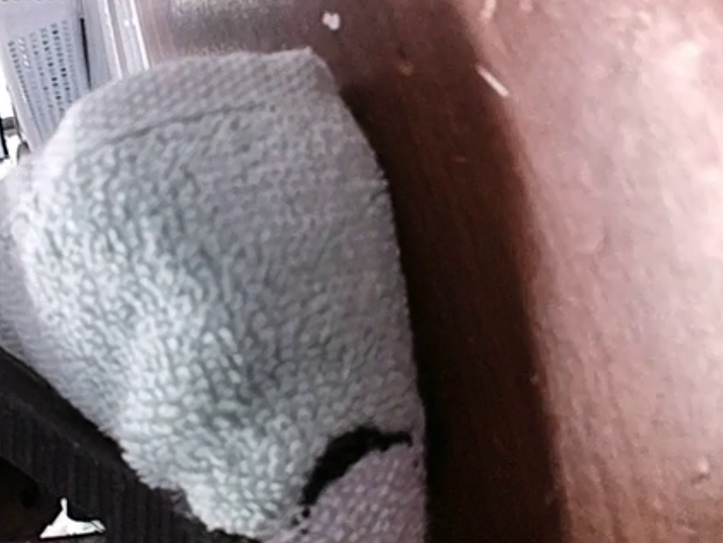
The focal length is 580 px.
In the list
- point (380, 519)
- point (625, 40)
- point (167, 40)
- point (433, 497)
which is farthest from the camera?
point (167, 40)

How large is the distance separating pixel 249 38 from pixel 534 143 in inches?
3.06

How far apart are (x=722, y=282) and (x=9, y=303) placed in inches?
3.09

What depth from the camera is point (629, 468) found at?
4.6 centimetres

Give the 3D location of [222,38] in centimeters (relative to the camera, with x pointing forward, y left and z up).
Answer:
(12.4, 3.1, 5.4)

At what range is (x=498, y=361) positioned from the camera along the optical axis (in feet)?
0.20

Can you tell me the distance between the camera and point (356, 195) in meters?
0.06

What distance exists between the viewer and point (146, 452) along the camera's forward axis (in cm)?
5.7

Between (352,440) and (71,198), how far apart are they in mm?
37

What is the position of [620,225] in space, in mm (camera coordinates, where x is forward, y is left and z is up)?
(42, -20, 4)

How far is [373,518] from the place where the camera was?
58 millimetres

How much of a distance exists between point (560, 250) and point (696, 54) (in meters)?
0.02

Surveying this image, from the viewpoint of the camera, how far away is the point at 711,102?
0.03 metres

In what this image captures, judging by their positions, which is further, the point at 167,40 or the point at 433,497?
the point at 167,40

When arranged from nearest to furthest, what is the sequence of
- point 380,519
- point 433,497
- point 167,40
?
point 380,519
point 433,497
point 167,40

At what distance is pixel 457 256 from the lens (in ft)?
0.21

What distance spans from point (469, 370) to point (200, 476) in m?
0.03

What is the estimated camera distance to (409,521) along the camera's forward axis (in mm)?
62

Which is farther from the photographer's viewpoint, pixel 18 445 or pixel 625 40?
pixel 18 445

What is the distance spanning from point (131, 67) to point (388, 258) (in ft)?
0.86

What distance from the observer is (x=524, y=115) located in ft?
0.16

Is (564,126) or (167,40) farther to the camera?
(167,40)

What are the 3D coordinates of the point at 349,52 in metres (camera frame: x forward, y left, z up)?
(0.074, 0.001, 0.029)
